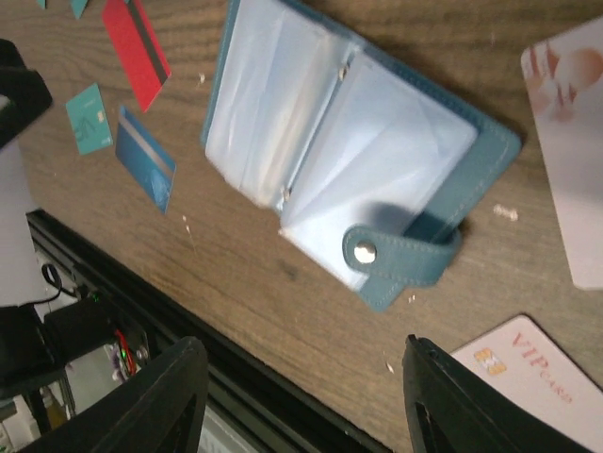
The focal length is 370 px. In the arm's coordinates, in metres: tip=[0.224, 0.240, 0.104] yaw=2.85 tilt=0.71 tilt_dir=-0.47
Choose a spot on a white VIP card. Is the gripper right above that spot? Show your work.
White VIP card: pixel (513, 358)
Going straight down, the gripper lands at: (420, 269)
Error right in the image ≈ 0.036 m
Error up in the image ≈ -0.038 m
Image right, in the arm's axes = (cos(yaw), sin(yaw)) = (cos(2.85), sin(2.85)) = (-0.958, 0.287)
Image up, in the arm's axes = (-sin(yaw), cos(yaw)) = (-0.287, -0.958)
Move = error right * image right + error up * image up = 0.036 * (-0.958, 0.287) + (-0.038) * (-0.287, -0.958) = (-0.024, 0.047) m
Target = tip + move = (0.224, 0.240) + (-0.024, 0.047) = (0.200, 0.287) m
Distance to move = sqrt((-0.024)^2 + 0.047^2) = 0.053 m
Lined up (within 0.02 m)? 0.053 >= 0.02, so no
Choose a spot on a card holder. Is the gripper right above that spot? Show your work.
Card holder: pixel (371, 162)
Going straight down, the gripper lands at: (420, 269)
Error right in the image ≈ -0.030 m
Error up in the image ≈ 0.039 m
Image right, in the arm's axes = (cos(yaw), sin(yaw)) = (cos(2.85), sin(2.85)) = (-0.958, 0.287)
Image up, in the arm's axes = (-sin(yaw), cos(yaw)) = (-0.287, -0.958)
Move = error right * image right + error up * image up = -0.030 * (-0.958, 0.287) + 0.039 * (-0.287, -0.958) = (0.018, -0.046) m
Target = tip + move = (0.224, 0.240) + (0.018, -0.046) = (0.242, 0.194) m
Distance to move = sqrt(0.018^2 + (-0.046)^2) = 0.049 m
Lined up (within 0.02 m)? 0.049 >= 0.02, so no
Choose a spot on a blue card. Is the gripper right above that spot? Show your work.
Blue card: pixel (138, 151)
Going straight down, the gripper lands at: (420, 269)
Error right in the image ≈ -0.257 m
Error up in the image ≈ 0.025 m
Image right, in the arm's axes = (cos(yaw), sin(yaw)) = (cos(2.85), sin(2.85)) = (-0.958, 0.287)
Image up, in the arm's axes = (-sin(yaw), cos(yaw)) = (-0.287, -0.958)
Move = error right * image right + error up * image up = -0.257 * (-0.958, 0.287) + 0.025 * (-0.287, -0.958) = (0.239, -0.098) m
Target = tip + move = (0.224, 0.240) + (0.239, -0.098) = (0.463, 0.142) m
Distance to move = sqrt(0.239^2 + (-0.098)^2) = 0.258 m
Lined up (within 0.02 m)? 0.258 >= 0.02, so no
